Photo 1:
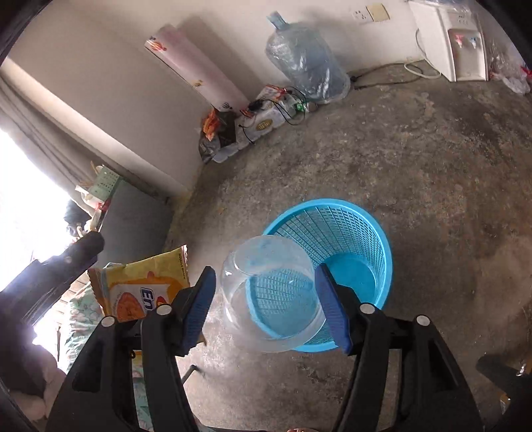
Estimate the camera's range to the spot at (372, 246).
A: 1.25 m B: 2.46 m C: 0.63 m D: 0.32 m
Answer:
D
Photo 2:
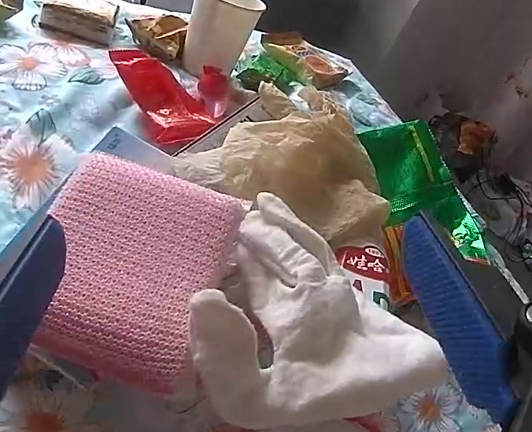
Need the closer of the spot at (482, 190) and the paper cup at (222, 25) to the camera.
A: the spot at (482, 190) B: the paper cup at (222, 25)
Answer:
B
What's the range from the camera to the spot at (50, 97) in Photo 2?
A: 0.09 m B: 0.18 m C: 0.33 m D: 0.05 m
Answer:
C
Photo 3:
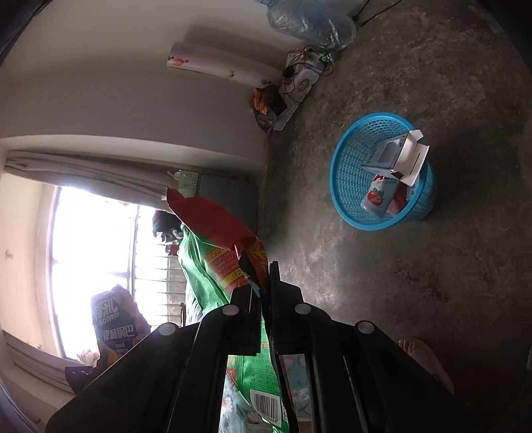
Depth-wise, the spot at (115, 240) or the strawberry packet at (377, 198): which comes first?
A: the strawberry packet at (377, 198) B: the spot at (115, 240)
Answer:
A
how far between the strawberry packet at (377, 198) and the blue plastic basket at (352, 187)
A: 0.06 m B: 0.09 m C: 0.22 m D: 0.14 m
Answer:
B
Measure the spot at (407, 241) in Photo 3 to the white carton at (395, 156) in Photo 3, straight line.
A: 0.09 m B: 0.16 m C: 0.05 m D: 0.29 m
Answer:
D
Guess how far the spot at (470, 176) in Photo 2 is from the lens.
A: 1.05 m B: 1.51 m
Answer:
B
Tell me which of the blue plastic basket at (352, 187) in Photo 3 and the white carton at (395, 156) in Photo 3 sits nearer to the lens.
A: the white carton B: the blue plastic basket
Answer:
A
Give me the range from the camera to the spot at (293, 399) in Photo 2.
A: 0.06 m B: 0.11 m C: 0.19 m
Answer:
C
